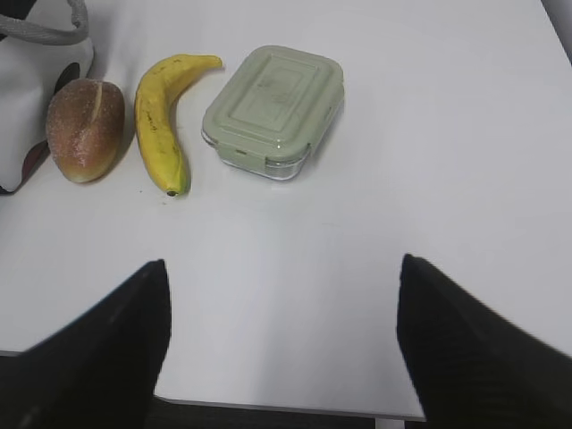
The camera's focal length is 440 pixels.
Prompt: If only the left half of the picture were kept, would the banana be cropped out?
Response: no

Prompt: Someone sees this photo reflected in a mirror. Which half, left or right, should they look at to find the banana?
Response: right

